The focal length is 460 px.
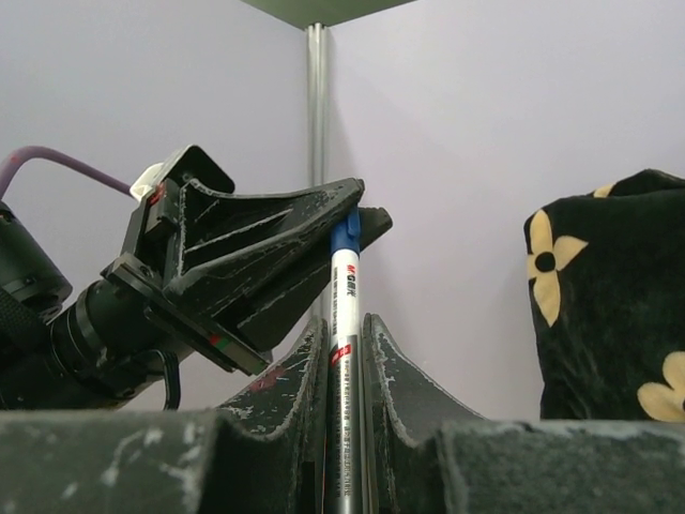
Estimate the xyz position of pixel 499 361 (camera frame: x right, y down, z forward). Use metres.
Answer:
(0.268, 0.178, 0.776)

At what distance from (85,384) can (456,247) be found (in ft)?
2.258

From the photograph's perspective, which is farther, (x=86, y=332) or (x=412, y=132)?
(x=412, y=132)

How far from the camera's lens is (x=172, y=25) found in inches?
30.95

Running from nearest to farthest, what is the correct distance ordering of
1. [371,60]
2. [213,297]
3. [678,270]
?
[213,297] < [678,270] < [371,60]

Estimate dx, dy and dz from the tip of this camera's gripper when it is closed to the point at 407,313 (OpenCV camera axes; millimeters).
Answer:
(124, 87, 744)

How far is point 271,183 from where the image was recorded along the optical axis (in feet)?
3.088

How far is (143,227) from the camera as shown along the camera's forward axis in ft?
0.731

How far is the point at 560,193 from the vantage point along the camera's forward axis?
0.706 meters

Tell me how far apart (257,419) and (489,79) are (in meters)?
0.820

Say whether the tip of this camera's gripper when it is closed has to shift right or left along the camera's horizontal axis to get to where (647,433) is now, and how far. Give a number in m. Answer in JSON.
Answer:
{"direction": "right", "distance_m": 0.020}

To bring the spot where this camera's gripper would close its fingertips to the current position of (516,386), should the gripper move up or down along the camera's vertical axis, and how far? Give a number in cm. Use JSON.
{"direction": "down", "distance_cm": 19.4}

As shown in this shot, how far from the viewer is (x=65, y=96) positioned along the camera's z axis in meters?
0.667

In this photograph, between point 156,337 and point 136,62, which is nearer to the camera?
point 156,337

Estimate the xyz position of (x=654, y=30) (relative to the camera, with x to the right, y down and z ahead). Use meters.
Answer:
(0.435, -0.316, 0.622)

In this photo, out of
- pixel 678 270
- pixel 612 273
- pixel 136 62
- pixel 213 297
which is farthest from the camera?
pixel 136 62

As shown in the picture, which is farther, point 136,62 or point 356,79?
point 356,79

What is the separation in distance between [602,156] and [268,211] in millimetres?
636

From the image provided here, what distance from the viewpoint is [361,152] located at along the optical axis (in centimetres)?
95.6

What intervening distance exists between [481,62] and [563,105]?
167 millimetres

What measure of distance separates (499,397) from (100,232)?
0.690 meters

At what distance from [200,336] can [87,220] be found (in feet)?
1.908

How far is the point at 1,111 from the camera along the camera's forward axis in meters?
0.610

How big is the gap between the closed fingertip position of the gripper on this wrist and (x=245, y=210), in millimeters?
90

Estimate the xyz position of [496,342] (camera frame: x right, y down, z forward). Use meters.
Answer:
(0.263, 0.146, 0.779)

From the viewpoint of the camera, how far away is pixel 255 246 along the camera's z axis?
0.602 ft

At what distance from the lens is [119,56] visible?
72.2 centimetres
